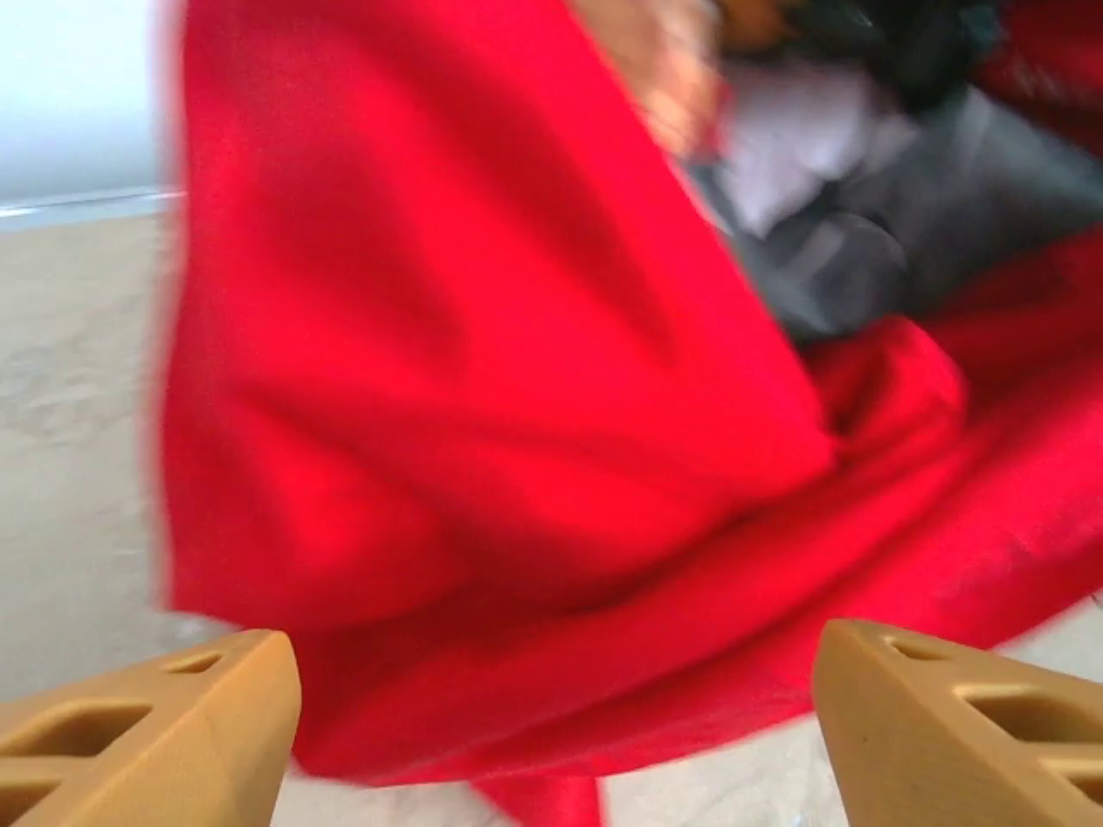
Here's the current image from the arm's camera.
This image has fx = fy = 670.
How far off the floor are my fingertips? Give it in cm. roughly 28.1 centimetres
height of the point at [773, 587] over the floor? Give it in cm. roughly 27.0 centimetres
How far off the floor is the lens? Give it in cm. roughly 37.0 centimetres
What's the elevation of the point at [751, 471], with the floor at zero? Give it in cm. roughly 28.2 centimetres
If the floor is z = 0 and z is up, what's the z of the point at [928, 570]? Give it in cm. roughly 28.2 centimetres
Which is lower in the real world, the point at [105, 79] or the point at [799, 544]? the point at [105, 79]
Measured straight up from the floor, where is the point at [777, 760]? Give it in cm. roughly 0.0 centimetres
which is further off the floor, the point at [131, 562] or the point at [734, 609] the point at [734, 609]
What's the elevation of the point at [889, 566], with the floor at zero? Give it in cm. roughly 28.1 centimetres
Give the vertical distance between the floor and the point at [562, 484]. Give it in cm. roughly 26.7 centimetres
